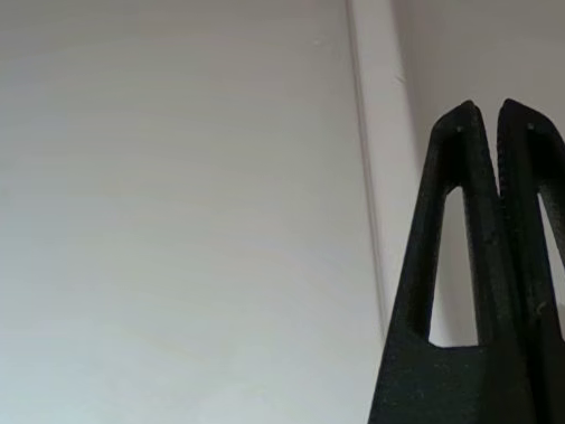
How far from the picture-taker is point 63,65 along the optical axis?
37.6 cm

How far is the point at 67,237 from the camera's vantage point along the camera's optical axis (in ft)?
1.04

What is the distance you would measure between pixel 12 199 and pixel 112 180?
43mm

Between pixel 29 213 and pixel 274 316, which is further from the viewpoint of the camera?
pixel 29 213

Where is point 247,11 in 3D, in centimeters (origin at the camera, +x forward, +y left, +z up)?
(37.3, 1.7, 10.2)

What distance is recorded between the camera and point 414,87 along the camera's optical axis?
25.5cm

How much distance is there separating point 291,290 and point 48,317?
0.09m

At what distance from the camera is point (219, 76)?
0.35 metres

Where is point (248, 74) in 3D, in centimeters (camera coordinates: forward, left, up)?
(34.8, 1.5, 6.5)

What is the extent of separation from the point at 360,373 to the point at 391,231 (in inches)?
2.54

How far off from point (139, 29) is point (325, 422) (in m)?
0.23

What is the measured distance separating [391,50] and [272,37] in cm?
11.6

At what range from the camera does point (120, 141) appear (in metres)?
0.34

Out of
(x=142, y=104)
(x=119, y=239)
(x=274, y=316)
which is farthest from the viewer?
(x=142, y=104)

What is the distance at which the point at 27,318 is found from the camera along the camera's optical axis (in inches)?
11.81

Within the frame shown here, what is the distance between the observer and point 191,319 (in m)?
0.28

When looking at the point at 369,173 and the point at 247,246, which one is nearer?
the point at 369,173

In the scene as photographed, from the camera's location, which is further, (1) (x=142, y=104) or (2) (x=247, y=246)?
(1) (x=142, y=104)

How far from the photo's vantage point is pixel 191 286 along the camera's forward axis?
0.29 meters

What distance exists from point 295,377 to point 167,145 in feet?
0.41

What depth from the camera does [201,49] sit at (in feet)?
1.19

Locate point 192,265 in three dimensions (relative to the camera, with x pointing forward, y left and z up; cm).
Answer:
(29.6, 3.3, -2.0)

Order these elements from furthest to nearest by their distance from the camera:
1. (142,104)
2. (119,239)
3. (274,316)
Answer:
(142,104), (119,239), (274,316)
